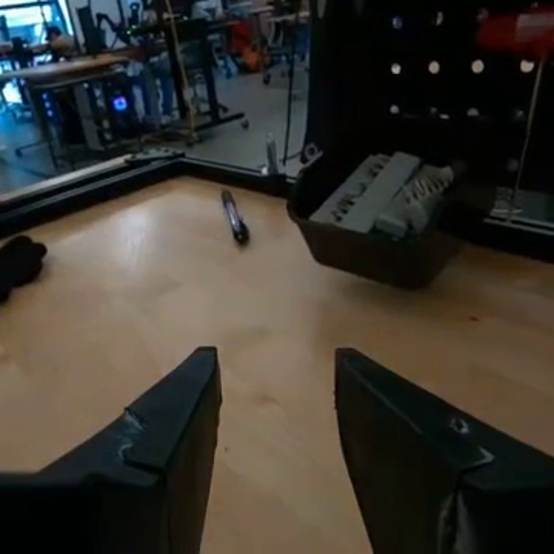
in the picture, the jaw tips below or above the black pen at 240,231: Below.
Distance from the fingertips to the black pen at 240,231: 33 centimetres.
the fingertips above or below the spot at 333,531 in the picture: Above.
